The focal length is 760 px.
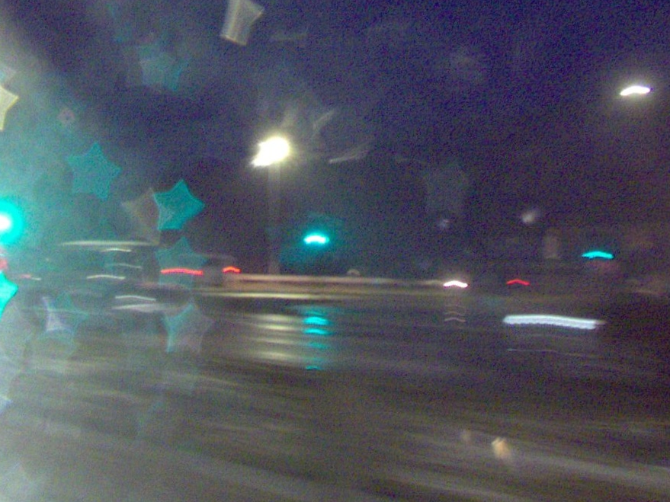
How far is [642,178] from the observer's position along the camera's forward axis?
33380 mm

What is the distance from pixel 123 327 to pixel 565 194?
24189 mm

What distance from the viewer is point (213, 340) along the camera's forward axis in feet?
40.9

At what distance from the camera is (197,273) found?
13785 mm

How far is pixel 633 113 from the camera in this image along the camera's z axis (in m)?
31.9

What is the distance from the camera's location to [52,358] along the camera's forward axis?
9160 millimetres

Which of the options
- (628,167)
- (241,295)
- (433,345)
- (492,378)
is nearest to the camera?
(492,378)

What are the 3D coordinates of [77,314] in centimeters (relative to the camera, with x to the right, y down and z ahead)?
(-480, 117, 1366)

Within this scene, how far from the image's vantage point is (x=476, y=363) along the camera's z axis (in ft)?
34.0

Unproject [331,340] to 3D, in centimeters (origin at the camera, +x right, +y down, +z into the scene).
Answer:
(-8, 147, 1287)

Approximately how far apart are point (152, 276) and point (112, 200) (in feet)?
5.05

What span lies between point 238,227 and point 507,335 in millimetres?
6244

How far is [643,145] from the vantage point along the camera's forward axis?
33.6 m

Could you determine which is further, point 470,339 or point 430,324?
point 430,324

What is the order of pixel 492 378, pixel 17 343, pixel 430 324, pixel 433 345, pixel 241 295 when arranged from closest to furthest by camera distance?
pixel 492 378, pixel 17 343, pixel 433 345, pixel 430 324, pixel 241 295

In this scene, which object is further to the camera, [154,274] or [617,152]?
[617,152]

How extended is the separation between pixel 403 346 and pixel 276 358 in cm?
257

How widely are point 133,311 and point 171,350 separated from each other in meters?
2.24

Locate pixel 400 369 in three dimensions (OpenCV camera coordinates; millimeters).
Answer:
(770, 1419, 9571)

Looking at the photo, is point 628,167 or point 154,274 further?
point 628,167

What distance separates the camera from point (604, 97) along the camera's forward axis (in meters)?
32.0

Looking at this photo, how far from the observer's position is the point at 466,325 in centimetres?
1699

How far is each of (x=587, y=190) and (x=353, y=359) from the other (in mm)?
24482
